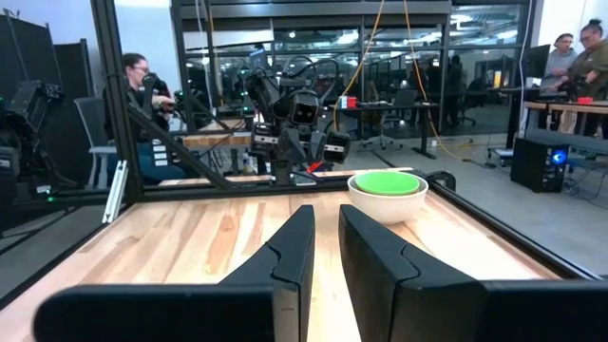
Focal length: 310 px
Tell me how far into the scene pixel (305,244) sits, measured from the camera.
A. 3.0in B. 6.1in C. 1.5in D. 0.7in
A
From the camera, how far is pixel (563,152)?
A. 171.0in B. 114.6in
B
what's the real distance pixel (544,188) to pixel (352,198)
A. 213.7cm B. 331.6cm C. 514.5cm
B
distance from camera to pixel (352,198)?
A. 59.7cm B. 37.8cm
A
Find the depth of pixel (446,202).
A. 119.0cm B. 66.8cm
B
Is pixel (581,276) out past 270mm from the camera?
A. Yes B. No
A
